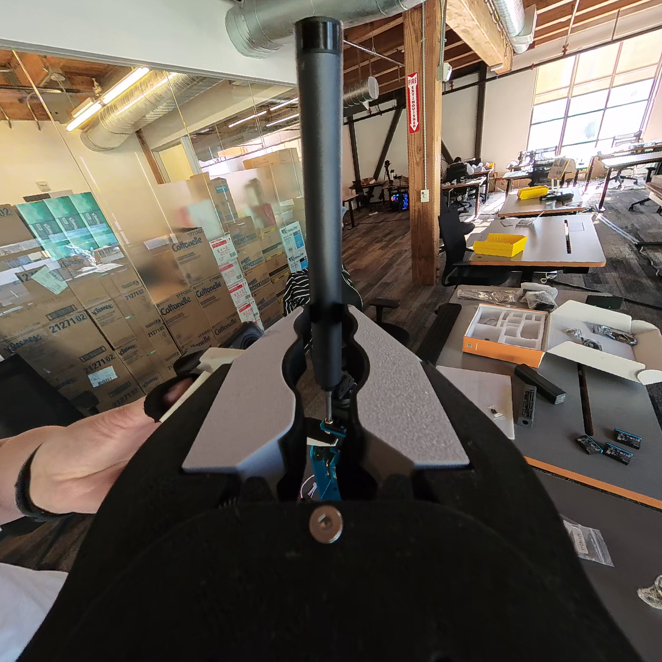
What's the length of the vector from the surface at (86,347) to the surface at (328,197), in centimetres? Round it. 253cm
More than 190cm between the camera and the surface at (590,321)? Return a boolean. false
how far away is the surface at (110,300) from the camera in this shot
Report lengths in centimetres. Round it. 203cm
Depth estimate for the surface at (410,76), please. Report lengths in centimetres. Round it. 262cm
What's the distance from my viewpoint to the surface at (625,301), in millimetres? 2611mm
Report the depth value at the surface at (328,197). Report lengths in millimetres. 106mm
